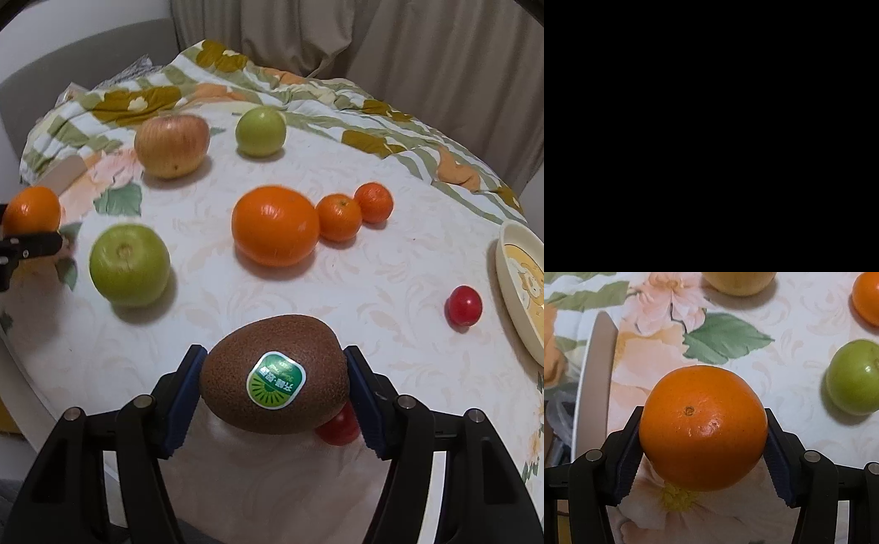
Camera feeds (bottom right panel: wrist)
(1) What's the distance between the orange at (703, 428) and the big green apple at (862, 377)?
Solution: 9.9 centimetres.
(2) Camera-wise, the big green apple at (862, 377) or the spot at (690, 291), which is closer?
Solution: The big green apple at (862, 377).
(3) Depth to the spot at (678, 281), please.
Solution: 19.2 centimetres.
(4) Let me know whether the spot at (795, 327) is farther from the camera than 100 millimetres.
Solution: Yes.
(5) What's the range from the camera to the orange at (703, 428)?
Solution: 8.3 centimetres.
